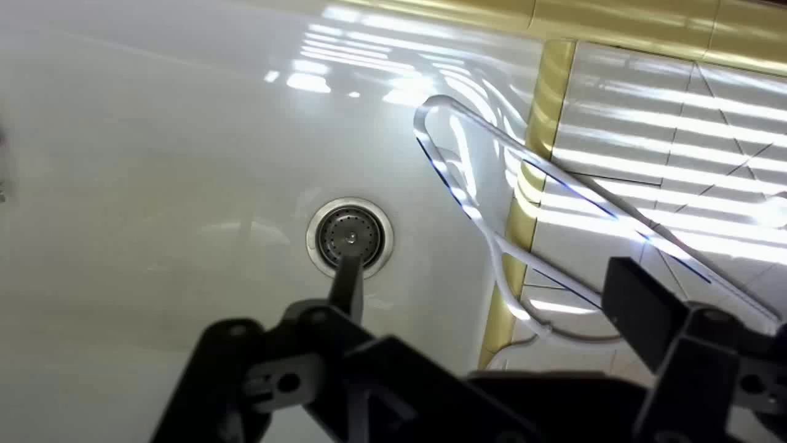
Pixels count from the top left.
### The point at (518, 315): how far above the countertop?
0.0 centimeters.

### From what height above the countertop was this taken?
38.3 centimeters.

